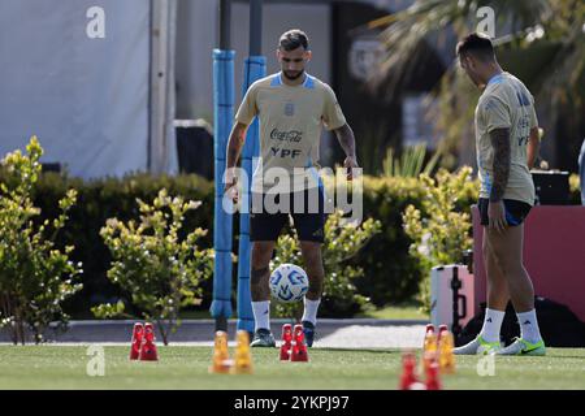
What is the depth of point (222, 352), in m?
8.781
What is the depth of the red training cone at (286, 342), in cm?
1014.8
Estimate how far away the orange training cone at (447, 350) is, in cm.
890.6
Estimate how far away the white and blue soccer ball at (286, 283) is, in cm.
1195.3
